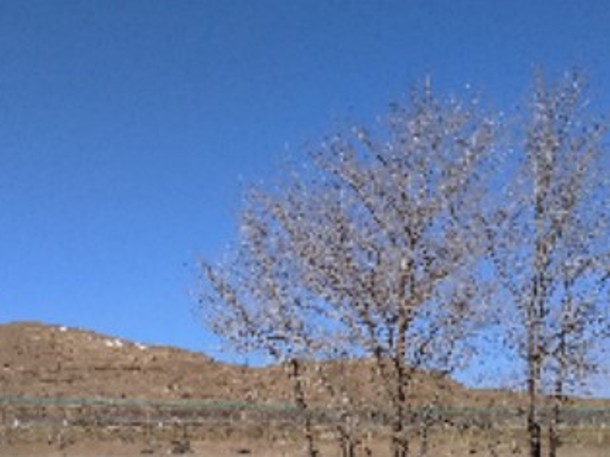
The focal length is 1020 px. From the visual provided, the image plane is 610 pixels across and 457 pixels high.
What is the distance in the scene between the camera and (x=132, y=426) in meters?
62.7

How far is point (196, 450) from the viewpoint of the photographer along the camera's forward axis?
5408 cm

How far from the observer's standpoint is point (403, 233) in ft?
67.6

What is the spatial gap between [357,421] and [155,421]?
1907 inches

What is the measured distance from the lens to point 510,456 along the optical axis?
53255 mm

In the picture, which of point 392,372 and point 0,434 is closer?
point 392,372

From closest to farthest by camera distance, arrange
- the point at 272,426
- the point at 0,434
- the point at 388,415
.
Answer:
the point at 388,415 < the point at 0,434 < the point at 272,426

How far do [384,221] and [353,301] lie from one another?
1.70 metres

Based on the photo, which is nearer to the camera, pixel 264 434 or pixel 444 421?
pixel 444 421

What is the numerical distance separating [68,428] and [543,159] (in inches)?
1766

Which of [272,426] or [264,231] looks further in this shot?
[272,426]

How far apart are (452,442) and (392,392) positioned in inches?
1718

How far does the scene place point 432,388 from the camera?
21.6m

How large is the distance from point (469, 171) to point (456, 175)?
11.7 inches

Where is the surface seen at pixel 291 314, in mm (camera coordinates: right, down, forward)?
(-297, 1843, 21822)

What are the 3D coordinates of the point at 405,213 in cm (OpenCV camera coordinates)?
(199, -29, 2062)

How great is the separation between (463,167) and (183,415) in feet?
185

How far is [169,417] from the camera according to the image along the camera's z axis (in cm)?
7198

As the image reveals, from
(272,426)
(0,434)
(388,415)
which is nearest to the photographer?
(388,415)

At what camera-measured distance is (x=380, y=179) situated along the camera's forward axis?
818 inches

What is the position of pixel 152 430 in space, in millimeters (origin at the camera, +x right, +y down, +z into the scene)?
(-9409, 12476, 62181)

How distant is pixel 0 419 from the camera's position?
6660 cm

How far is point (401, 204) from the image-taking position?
2066 centimetres
